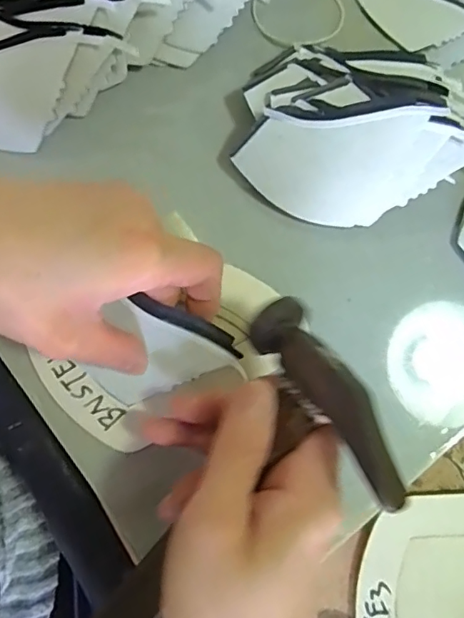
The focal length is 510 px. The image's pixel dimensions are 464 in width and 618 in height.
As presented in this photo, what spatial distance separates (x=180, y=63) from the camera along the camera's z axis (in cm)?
28.2

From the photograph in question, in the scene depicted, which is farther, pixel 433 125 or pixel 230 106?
pixel 230 106

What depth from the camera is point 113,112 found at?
0.934 ft

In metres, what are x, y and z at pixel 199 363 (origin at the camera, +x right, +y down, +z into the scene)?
(-0.016, 0.025, 0.257)

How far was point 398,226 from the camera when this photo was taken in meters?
0.279

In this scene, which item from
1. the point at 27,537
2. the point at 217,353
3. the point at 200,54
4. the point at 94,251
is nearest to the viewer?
the point at 94,251

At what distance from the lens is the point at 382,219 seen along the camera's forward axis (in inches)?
10.99

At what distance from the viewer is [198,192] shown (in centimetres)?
28.6

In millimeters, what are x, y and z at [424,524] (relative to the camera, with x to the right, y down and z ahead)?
(105, 115, 288)

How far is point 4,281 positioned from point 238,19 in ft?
0.661

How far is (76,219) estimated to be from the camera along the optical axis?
0.200m

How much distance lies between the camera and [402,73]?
0.893 ft

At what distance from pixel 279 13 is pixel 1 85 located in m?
0.163

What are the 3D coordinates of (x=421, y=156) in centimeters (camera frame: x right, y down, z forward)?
(10.0, -8.1, 25.9)

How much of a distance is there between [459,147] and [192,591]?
23.8 centimetres

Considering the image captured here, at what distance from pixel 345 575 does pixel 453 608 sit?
0.060 m

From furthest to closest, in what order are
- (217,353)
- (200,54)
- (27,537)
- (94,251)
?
(27,537) → (200,54) → (217,353) → (94,251)

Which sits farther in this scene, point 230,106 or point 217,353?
point 230,106

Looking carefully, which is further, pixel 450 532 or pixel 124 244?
pixel 450 532

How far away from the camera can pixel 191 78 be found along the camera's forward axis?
0.936 feet

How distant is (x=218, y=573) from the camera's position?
0.613ft

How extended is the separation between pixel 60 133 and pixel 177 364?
0.146m

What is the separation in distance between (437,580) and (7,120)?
1.116ft
